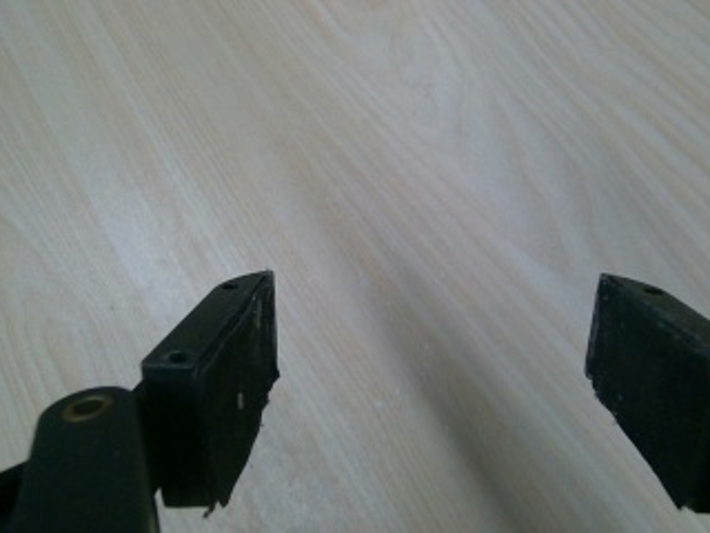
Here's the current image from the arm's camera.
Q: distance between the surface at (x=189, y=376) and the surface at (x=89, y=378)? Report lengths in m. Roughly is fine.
about 0.14 meters

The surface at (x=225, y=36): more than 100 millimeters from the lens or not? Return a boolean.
true

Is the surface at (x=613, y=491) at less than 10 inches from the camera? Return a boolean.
true

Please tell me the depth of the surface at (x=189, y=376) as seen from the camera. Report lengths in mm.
about 67 millimeters

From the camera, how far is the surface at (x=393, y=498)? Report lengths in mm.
about 157 millimeters

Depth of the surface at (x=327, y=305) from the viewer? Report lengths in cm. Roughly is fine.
about 17 centimeters

